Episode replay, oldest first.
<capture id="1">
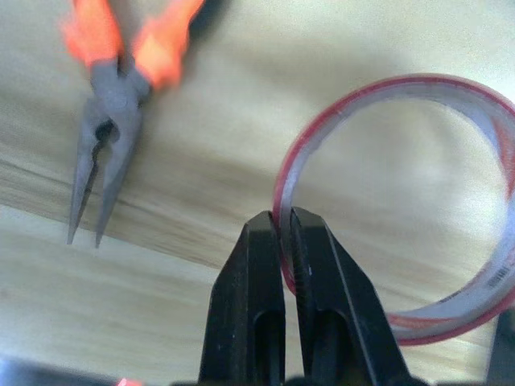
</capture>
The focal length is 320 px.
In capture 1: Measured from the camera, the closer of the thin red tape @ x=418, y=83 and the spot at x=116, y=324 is the thin red tape @ x=418, y=83.
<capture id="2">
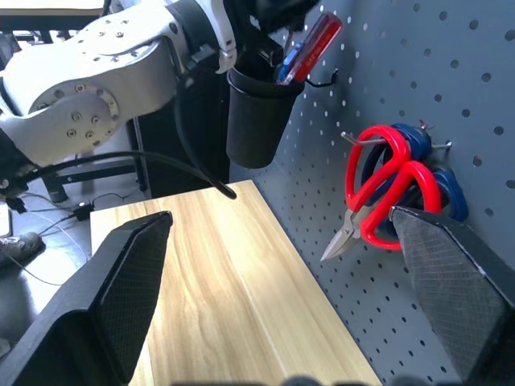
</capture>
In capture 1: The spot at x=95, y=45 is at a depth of 11.6 centimetres.
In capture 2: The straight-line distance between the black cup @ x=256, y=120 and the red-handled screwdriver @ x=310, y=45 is 8.6 centimetres.
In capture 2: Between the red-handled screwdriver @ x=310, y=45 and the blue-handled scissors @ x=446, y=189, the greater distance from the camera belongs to the red-handled screwdriver.
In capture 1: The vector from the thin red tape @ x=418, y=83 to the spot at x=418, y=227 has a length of 7.4 centimetres.
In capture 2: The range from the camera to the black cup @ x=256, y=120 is 32.2 centimetres.
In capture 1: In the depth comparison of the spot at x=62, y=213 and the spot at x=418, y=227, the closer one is the spot at x=62, y=213.
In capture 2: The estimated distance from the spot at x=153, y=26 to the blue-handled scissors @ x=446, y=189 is 21.5 centimetres.
